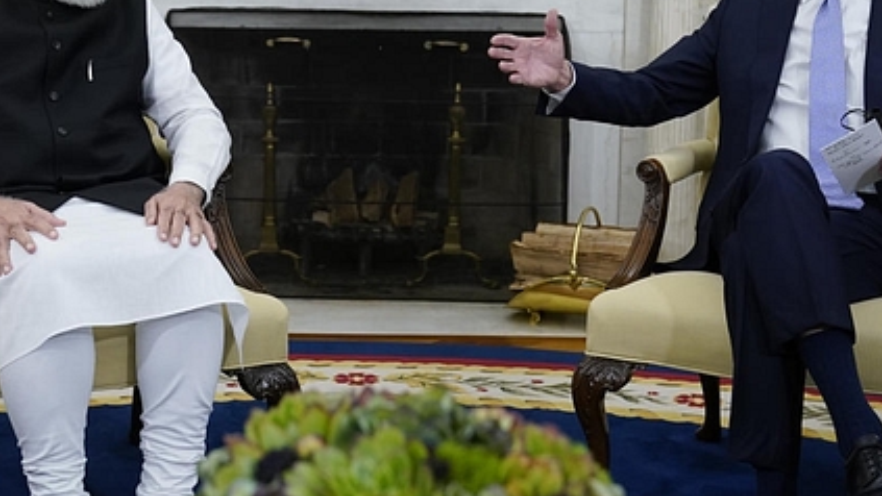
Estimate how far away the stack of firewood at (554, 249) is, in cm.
470.7
